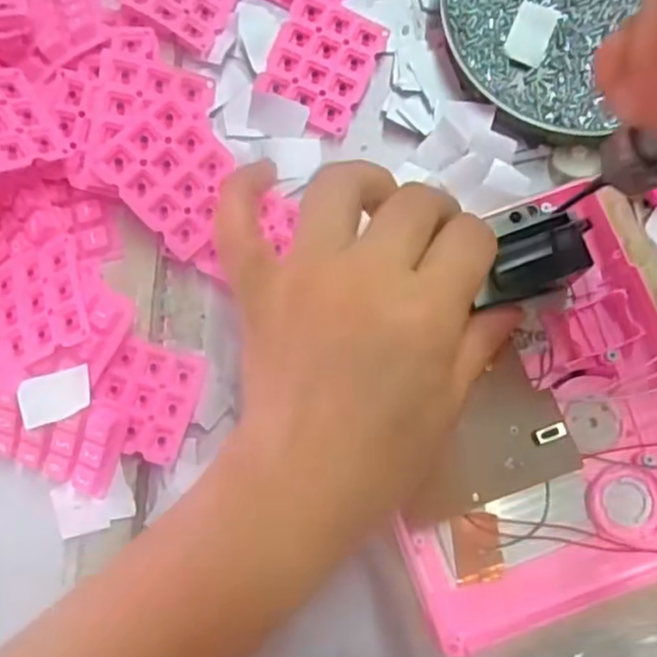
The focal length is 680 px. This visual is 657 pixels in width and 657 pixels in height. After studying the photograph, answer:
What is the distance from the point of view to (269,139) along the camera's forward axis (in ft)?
1.107

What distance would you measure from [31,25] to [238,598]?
27.0 centimetres

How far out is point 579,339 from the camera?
288 millimetres

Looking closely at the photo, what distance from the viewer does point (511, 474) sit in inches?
10.81

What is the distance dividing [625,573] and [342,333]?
160 mm

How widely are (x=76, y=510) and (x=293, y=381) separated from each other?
0.149 m

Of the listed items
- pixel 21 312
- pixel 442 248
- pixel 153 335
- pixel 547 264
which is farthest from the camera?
pixel 153 335

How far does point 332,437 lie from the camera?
0.711ft

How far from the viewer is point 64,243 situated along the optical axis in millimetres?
304

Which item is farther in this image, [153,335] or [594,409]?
[153,335]

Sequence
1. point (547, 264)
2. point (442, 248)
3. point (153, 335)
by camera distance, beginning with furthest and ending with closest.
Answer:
1. point (153, 335)
2. point (547, 264)
3. point (442, 248)

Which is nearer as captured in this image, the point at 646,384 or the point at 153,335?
the point at 646,384

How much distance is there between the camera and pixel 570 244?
0.259 m

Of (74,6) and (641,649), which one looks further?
(74,6)

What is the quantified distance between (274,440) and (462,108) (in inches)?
7.57

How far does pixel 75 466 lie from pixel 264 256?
0.141m

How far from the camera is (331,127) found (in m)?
0.337

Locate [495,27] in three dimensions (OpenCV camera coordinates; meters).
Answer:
(0.084, -0.151, 0.336)

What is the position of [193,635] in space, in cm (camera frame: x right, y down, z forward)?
(-4.5, 10.1, 22.5)

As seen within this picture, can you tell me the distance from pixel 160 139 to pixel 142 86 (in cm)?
2.6

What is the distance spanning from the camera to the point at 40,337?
0.295 m

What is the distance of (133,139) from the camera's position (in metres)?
0.303

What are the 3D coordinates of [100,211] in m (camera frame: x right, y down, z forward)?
(-0.109, -0.056, 0.328)
